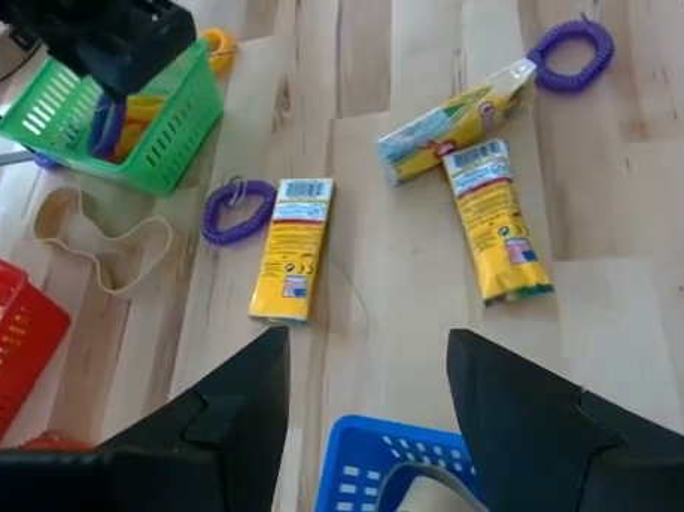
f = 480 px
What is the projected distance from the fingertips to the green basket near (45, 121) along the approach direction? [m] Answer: The green basket near (45, 121) is 0.313 m ahead.
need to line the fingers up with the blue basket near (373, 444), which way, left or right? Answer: That's right.
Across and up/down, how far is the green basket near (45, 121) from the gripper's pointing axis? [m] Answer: Go 0.238 m left and 0.037 m up.
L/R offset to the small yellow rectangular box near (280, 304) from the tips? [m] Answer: Close to 0.034 m left.
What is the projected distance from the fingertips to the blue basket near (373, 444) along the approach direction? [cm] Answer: 7.1 cm or so.
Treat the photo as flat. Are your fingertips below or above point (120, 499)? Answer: In the photo, the fingertips are above point (120, 499).
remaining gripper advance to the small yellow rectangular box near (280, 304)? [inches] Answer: Around 6.1 in to go.
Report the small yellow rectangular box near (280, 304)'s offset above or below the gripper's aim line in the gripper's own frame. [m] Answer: Shift 0.056 m down.
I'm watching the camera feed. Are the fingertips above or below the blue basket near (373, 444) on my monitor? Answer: In the frame, the fingertips are above the blue basket near (373, 444).
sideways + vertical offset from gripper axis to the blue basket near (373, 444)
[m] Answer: Move 0.011 m right and 0.084 m down.
